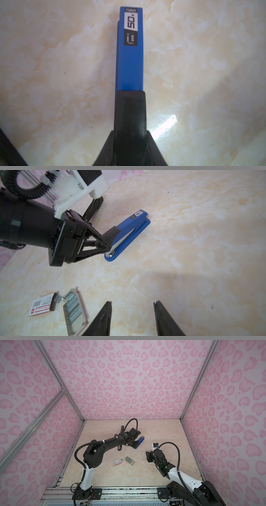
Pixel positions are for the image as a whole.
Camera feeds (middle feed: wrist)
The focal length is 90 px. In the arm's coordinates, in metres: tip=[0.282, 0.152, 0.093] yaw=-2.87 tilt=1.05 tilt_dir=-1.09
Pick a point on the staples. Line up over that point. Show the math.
Staples: at (72, 306)
Where the gripper would land: (148, 309)
Error right in the picture ≈ -0.171 m
Error up in the picture ≈ 0.008 m
Picture right, in the arm's axes = (cos(yaw), sin(yaw)) = (cos(-2.87), sin(-2.87)) = (-0.963, -0.268)
Picture up, in the arm's axes = (-sin(yaw), cos(yaw)) = (0.268, -0.963)
Move = error right * picture right + error up * picture up = -0.171 * (-0.963, -0.268) + 0.008 * (0.268, -0.963) = (0.167, 0.038) m
Target = tip + move = (0.282, 0.152) + (0.167, 0.038) = (0.449, 0.190) m
Length of the move = sqrt(0.167^2 + 0.038^2) = 0.171 m
Lined up already (within 0.02 m)? 0.171 >= 0.02, so no
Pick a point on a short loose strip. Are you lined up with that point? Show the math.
Short loose strip: at (57, 298)
Where the gripper would land: (148, 309)
Error right in the picture ≈ -0.235 m
Error up in the picture ≈ 0.027 m
Picture right, in the arm's axes = (cos(yaw), sin(yaw)) = (cos(-2.87), sin(-2.87)) = (-0.963, -0.268)
Picture up, in the arm's axes = (-sin(yaw), cos(yaw)) = (0.268, -0.963)
Move = error right * picture right + error up * picture up = -0.235 * (-0.963, -0.268) + 0.027 * (0.268, -0.963) = (0.234, 0.037) m
Target = tip + move = (0.282, 0.152) + (0.234, 0.037) = (0.516, 0.189) m
Length of the move = sqrt(0.234^2 + 0.037^2) = 0.237 m
Lined up (within 0.02 m)? 0.237 >= 0.02, so no
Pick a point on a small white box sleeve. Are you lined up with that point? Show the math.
Small white box sleeve: at (41, 306)
Where the gripper would land: (148, 309)
Error right in the picture ≈ -0.267 m
Error up in the picture ≈ 0.010 m
Picture right, in the arm's axes = (cos(yaw), sin(yaw)) = (cos(-2.87), sin(-2.87)) = (-0.963, -0.268)
Picture up, in the arm's axes = (-sin(yaw), cos(yaw)) = (0.268, -0.963)
Move = error right * picture right + error up * picture up = -0.267 * (-0.963, -0.268) + 0.010 * (0.268, -0.963) = (0.260, 0.062) m
Target = tip + move = (0.282, 0.152) + (0.260, 0.062) = (0.542, 0.214) m
Length of the move = sqrt(0.260^2 + 0.062^2) = 0.267 m
Lined up (within 0.02 m)? 0.267 >= 0.02, so no
